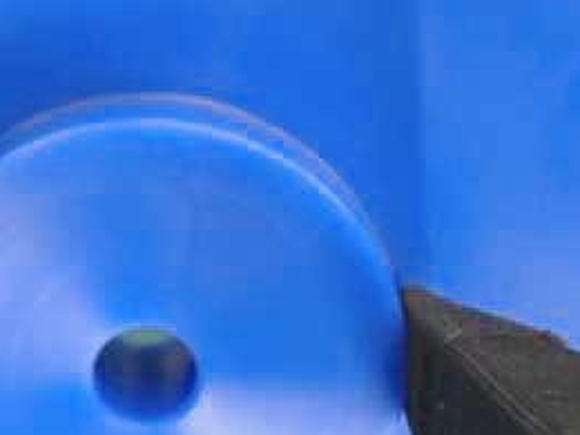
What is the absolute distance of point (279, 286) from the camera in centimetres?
15.9

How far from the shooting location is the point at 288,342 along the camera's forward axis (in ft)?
0.527

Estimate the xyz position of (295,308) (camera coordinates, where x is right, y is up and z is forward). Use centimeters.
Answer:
(0.1, -1.0, 16.0)

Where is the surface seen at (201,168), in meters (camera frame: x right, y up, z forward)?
(-0.010, 0.005, 0.155)

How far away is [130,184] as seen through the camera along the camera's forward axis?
0.508 ft

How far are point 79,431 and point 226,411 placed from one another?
0.017 meters

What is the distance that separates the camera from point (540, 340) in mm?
140

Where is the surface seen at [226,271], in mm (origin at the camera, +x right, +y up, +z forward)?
(-7, -6, 158)

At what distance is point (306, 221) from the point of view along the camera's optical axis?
0.517 feet

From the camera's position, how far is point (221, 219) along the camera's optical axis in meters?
0.157

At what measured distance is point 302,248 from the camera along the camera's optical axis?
0.158m

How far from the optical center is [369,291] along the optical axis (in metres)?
0.159

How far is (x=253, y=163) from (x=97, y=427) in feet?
0.115

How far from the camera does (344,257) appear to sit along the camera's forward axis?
159mm
